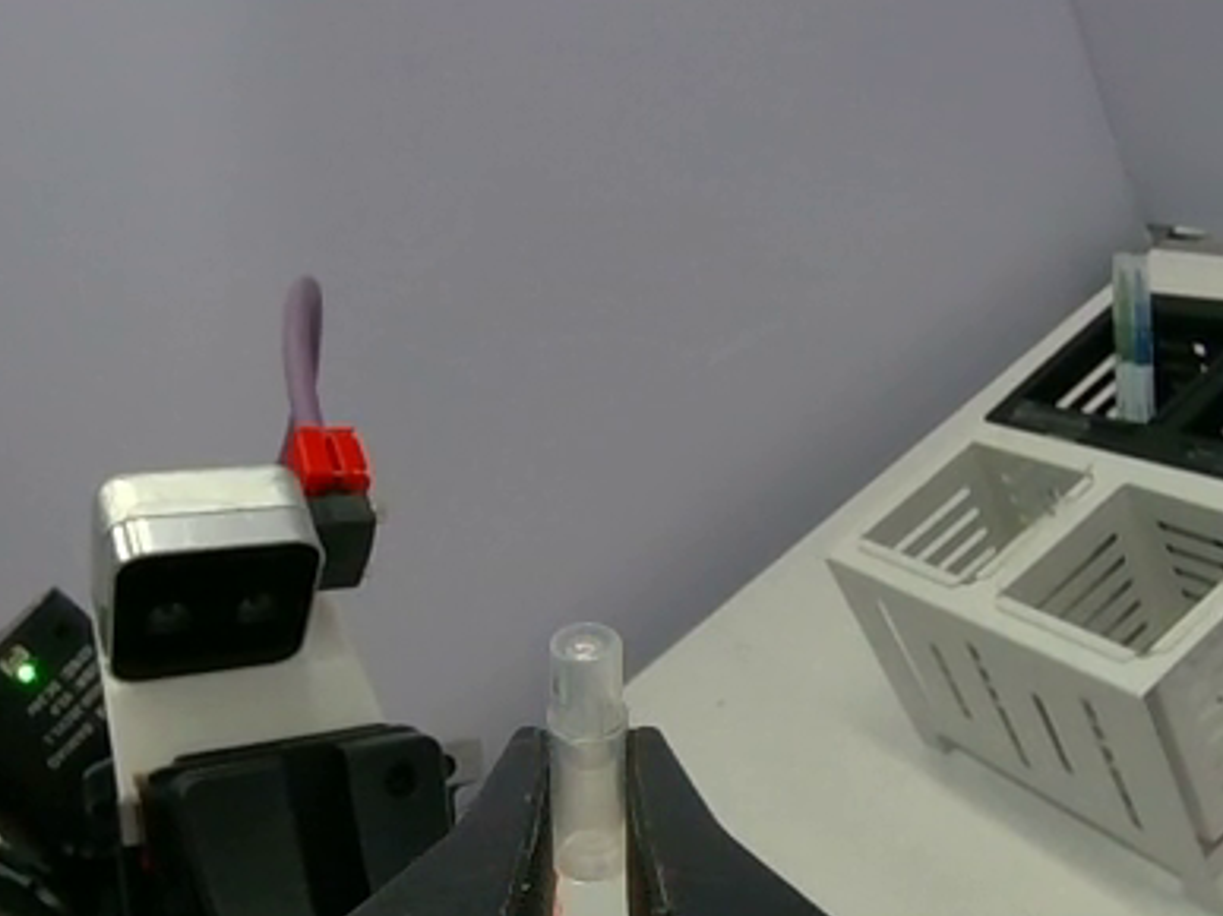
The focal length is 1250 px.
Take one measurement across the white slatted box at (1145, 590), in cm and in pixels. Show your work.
Real span: about 15.3 cm
Edge pixels: (1031, 787), (1209, 482)
Span in pixels = sqrt((1209 - 1031)^2 + (787 - 482)^2) = 353 px
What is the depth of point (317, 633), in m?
0.27
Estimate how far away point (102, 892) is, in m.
0.34
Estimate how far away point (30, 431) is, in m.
0.68
